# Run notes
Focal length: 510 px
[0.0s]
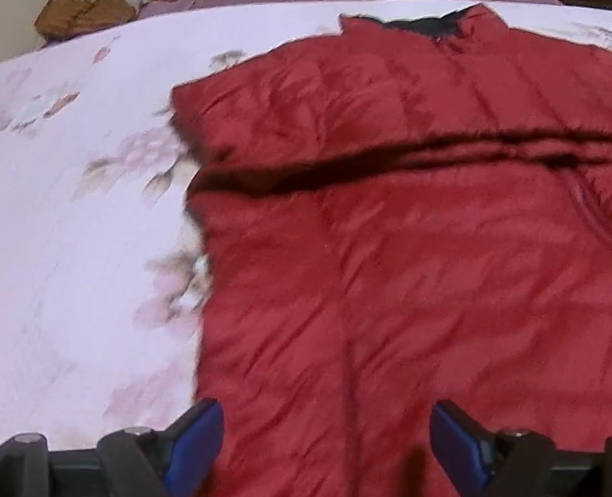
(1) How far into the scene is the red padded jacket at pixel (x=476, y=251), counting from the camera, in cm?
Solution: 24.4
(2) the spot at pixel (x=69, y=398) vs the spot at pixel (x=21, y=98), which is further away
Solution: spot at pixel (x=21, y=98)
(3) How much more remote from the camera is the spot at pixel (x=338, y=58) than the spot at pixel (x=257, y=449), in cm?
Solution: 22.3
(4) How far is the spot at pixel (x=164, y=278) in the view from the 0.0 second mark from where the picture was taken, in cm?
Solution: 26.5
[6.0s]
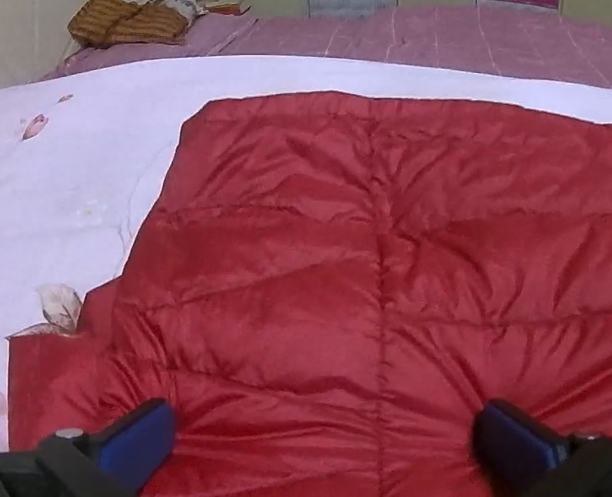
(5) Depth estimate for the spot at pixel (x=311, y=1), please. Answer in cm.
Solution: 209.6
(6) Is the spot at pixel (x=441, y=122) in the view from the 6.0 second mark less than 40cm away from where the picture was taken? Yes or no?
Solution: yes
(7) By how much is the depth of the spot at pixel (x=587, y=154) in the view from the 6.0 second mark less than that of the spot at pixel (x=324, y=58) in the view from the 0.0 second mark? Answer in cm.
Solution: 18.4
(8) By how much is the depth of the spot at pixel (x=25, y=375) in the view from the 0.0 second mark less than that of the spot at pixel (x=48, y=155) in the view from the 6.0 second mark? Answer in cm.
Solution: 10.7
